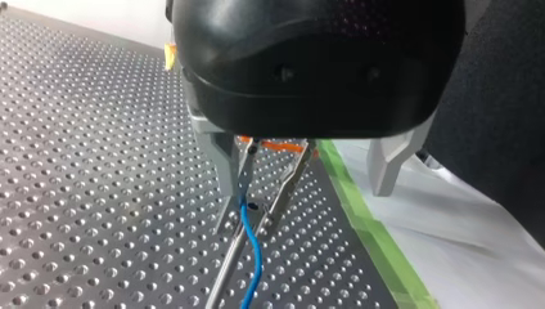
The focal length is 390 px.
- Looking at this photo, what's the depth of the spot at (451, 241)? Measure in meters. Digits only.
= 0.527
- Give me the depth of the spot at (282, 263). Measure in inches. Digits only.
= 14.3
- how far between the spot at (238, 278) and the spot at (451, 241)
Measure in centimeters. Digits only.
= 33.4
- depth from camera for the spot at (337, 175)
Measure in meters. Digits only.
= 0.563
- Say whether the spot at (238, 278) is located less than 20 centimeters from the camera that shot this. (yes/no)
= no
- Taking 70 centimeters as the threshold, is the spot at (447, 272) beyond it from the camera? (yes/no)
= no
